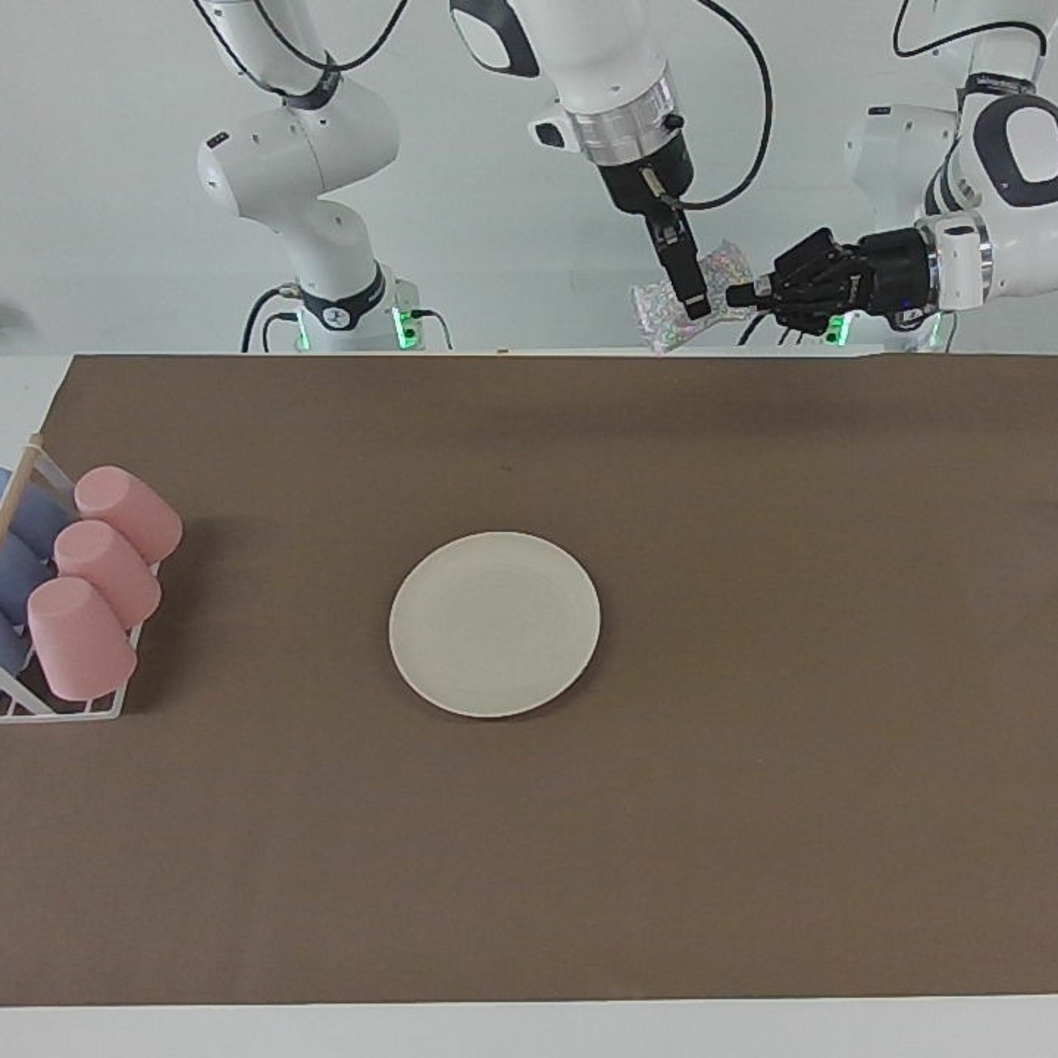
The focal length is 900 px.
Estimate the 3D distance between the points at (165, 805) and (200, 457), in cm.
44.9
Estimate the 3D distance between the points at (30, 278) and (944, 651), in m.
1.897
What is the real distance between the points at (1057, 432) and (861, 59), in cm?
79.7
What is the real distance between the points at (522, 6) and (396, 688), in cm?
64.2
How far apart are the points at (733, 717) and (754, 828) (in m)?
0.115
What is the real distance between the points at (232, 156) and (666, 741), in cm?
83.7
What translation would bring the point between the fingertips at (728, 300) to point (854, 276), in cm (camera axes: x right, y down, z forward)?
11.2, -1.6, -2.2
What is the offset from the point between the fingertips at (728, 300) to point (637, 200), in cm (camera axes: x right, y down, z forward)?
-8.6, -5.6, -10.2
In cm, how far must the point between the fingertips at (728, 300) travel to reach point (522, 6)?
31.1
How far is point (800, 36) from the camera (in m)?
1.524
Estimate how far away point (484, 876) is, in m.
0.843
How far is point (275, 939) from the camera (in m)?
0.808
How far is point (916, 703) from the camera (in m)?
0.953
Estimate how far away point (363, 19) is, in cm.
147.1
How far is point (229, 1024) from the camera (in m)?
0.768
